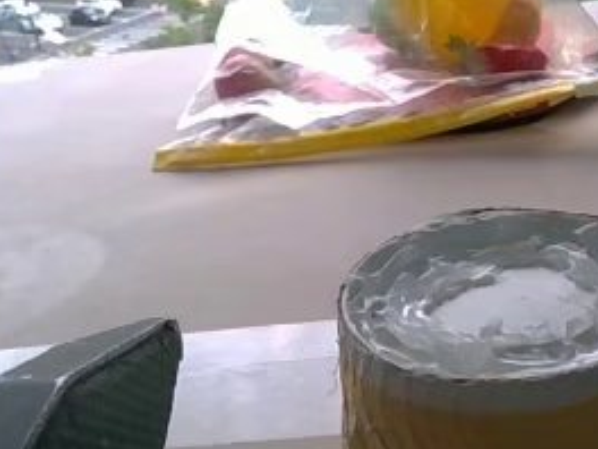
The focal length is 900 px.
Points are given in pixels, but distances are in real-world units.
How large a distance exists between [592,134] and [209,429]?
246 millimetres

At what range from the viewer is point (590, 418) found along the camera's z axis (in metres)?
0.113

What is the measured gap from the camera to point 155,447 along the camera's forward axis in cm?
9.3

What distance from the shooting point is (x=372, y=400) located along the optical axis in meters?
0.127

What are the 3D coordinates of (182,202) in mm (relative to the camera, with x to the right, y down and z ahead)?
(-50, -9, 410)

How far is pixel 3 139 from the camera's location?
541mm

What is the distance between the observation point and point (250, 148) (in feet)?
1.427

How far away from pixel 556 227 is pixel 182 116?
14.69 inches

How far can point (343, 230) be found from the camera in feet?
1.174

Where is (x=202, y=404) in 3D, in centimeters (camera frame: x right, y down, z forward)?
(-2.7, 5.2, 26.1)

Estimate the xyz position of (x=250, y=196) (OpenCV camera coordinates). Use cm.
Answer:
(-2.0, -1.2, 40.5)

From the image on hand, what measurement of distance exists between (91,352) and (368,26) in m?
0.436

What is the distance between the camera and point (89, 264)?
1.203ft

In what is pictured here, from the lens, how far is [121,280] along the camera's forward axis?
348 mm

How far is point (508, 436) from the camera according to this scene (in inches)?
4.50
